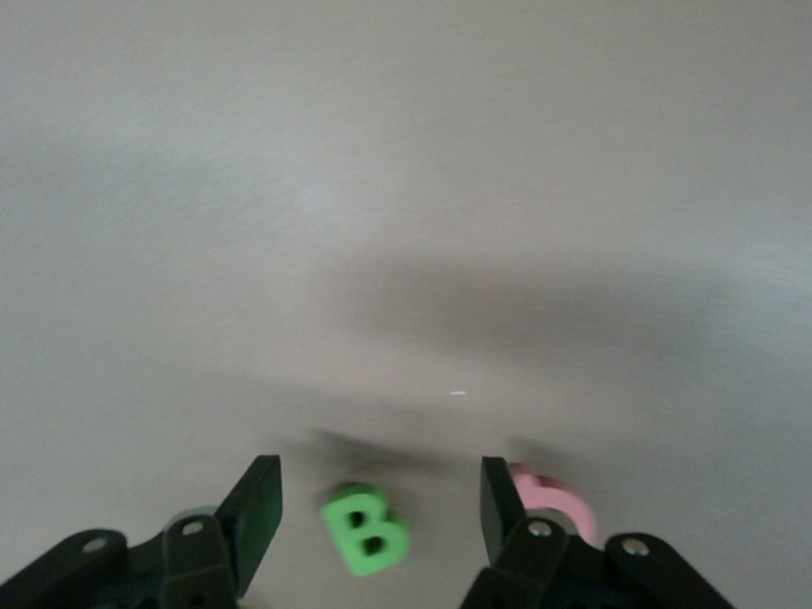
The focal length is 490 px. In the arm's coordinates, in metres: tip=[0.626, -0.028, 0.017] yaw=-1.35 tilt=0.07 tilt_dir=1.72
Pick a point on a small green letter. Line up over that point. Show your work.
Small green letter: pixel (371, 538)
Going straight down, the gripper lands at: (387, 468)
Error right in the picture: about -0.006 m
Error up in the picture: about -0.028 m
Picture right, in the arm's axes = (cos(yaw), sin(yaw)) = (cos(-1.35), sin(-1.35)) = (0.219, -0.976)
Picture up, in the arm's axes = (-sin(yaw), cos(yaw)) = (0.976, 0.219)
Move = error right * picture right + error up * picture up = -0.006 * (0.219, -0.976) + (-0.028) * (0.976, 0.219) = (-0.029, 0.000) m
Target = tip + move = (0.626, -0.028) + (-0.029, 0.000) = (0.597, -0.028) m
Distance to move = sqrt((-0.029)^2 + 0.000^2) = 0.029 m
Lined up before the move (within 0.02 m)? 0.029 >= 0.02, so no
